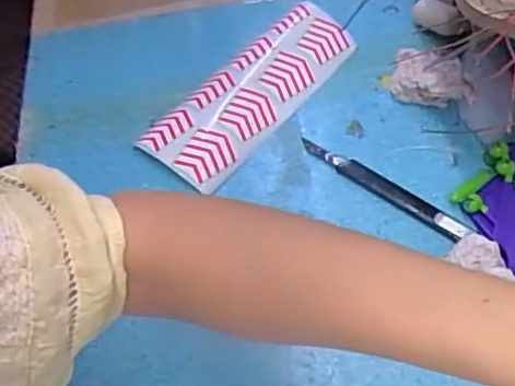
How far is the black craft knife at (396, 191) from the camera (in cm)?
51.0
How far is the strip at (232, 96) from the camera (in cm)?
57.0
